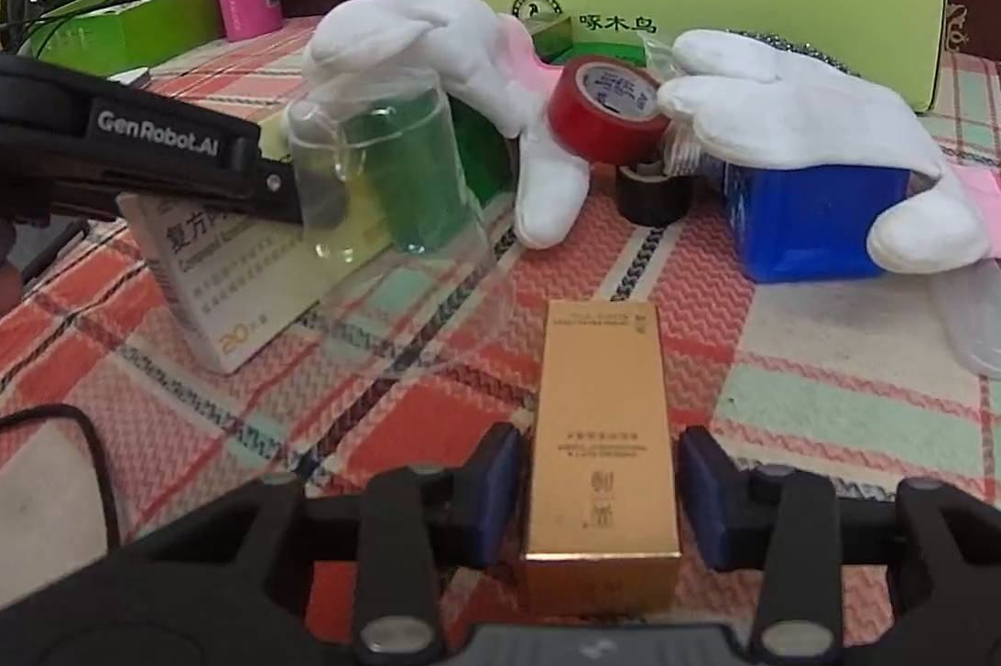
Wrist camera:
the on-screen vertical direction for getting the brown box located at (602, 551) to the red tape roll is up
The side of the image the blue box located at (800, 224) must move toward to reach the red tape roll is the left.
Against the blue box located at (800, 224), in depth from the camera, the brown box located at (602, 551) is closer.
